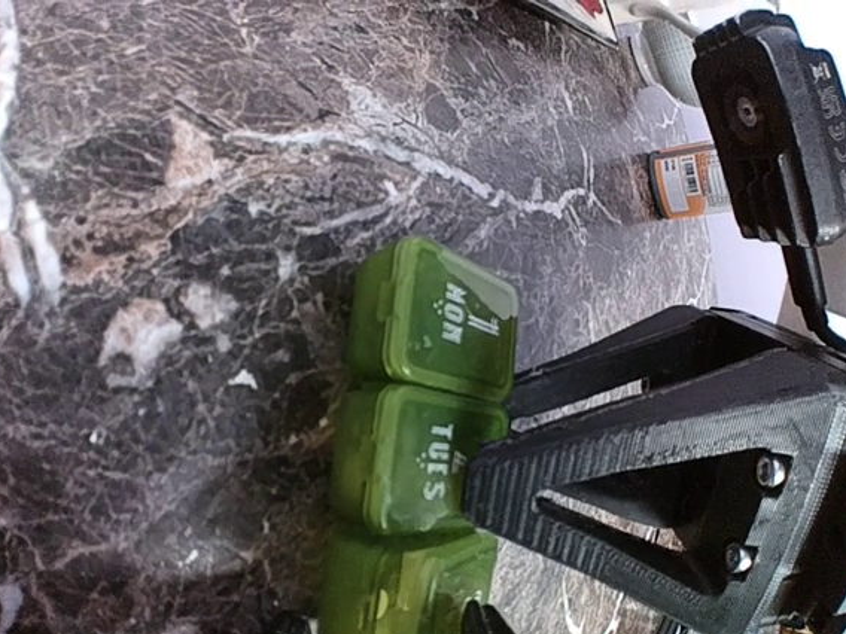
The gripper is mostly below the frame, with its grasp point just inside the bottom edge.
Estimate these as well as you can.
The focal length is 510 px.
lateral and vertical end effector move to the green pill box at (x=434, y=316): right by 0.009 m, up by 0.055 m
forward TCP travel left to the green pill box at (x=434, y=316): 0.030 m
